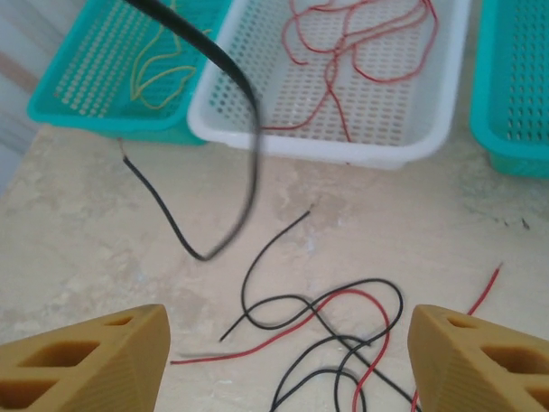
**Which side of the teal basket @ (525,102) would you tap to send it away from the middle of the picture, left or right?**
left

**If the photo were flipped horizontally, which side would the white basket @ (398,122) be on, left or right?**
left

